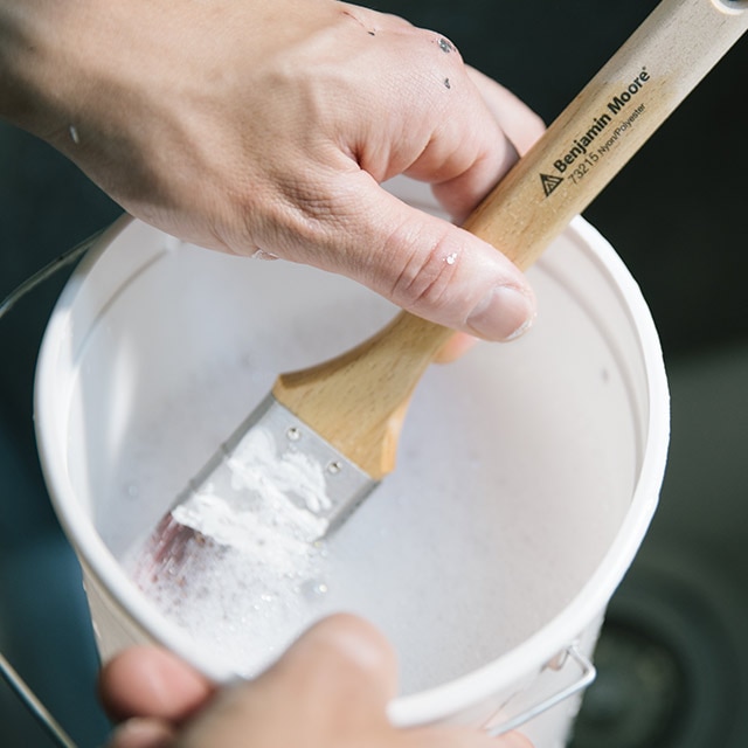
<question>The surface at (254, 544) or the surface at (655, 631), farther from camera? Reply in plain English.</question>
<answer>That's the surface at (655, 631).</answer>
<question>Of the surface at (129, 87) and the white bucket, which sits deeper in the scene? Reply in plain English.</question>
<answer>Probably the white bucket.</answer>
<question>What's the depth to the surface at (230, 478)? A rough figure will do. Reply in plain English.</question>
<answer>434 mm or so.</answer>
